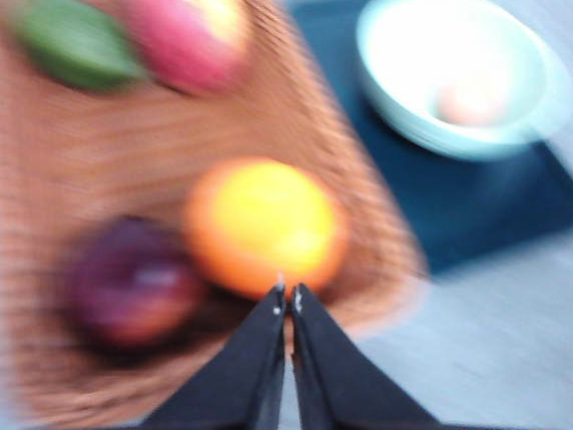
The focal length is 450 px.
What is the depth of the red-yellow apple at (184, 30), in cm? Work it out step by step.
Physical size ≈ 8.2 cm
Edges: (129, 30), (250, 30)
Apparent size = 250 - 129 = 121 px
Distance = focal length · physical size / apparent size = 450 · 8.2 / 121 = 30.5 cm
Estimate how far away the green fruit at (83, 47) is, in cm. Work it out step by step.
Physical size ≈ 9.6 cm
Edges: (8, 10), (142, 76)
Apparent size = √((142 - 8)² + (76 - 10)²) = 149 px
Distance = focal length · physical size / apparent size = 450 · 9.6 / 149 = 29.0 cm
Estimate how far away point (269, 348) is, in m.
0.090
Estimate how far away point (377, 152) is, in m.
0.349
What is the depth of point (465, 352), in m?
0.276
